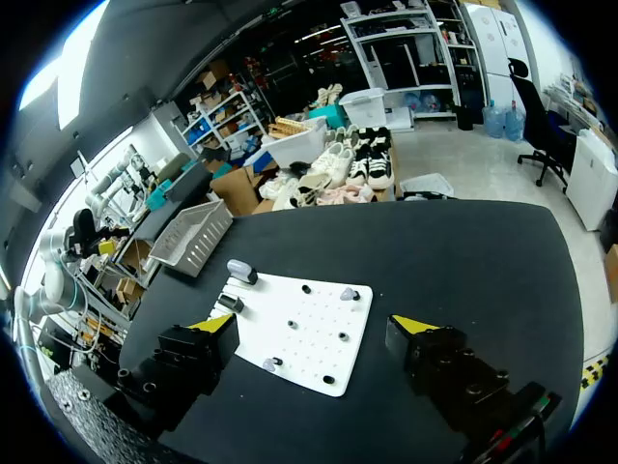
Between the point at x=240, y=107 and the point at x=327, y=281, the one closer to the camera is the point at x=327, y=281.
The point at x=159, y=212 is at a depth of 1.5 meters.
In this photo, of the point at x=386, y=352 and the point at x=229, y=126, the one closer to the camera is the point at x=386, y=352.
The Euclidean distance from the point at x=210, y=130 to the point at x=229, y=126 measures 0.6 meters.
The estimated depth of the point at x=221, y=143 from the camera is 3.6 meters.
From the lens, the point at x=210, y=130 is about 3.5 meters away.
